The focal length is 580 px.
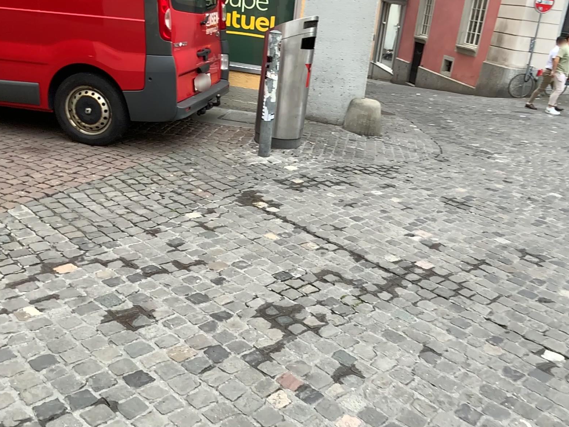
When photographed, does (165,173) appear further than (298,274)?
Yes

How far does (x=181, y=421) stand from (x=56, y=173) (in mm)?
2974

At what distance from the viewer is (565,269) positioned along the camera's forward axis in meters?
3.66

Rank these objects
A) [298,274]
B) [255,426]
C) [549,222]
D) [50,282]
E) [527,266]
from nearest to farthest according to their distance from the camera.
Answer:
[255,426]
[50,282]
[298,274]
[527,266]
[549,222]

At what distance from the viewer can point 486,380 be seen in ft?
8.00

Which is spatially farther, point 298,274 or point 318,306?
point 298,274

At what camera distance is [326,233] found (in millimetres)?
3866

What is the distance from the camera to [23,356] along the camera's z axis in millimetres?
2331

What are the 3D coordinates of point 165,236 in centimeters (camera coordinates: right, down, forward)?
(-74, 14, 360)

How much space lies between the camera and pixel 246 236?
3718mm

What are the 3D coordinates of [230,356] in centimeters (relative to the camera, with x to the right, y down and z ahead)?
(-23, 60, 246)

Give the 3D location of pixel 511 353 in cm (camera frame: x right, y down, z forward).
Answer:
(105, 65, 265)

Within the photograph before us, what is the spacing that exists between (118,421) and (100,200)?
7.50ft

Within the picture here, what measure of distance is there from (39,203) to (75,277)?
1.12 metres

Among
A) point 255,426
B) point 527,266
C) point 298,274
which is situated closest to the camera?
point 255,426

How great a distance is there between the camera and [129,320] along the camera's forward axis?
2.64 meters

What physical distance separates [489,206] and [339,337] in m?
2.61

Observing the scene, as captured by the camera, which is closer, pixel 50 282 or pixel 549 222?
pixel 50 282

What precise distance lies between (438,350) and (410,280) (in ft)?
2.37

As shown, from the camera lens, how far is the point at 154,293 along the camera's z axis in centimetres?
290

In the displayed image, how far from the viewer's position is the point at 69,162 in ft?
15.7

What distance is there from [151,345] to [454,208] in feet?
9.59

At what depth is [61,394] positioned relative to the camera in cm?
214
